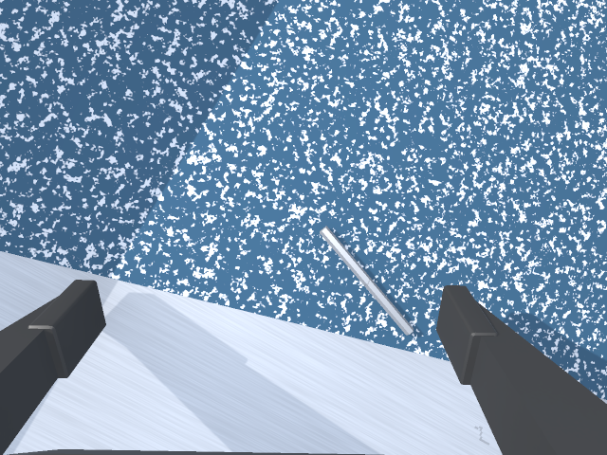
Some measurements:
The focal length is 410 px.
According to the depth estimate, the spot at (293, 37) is 0.13 meters from the camera.
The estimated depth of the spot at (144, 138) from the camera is 0.13 meters.
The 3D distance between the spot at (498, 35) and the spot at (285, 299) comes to 0.12 meters.
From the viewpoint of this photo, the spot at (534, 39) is 0.14 meters away.
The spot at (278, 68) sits 0.13 meters from the camera.
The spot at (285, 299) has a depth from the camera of 0.13 meters.
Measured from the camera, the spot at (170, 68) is 0.13 meters away.
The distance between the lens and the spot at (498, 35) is 0.14 meters.
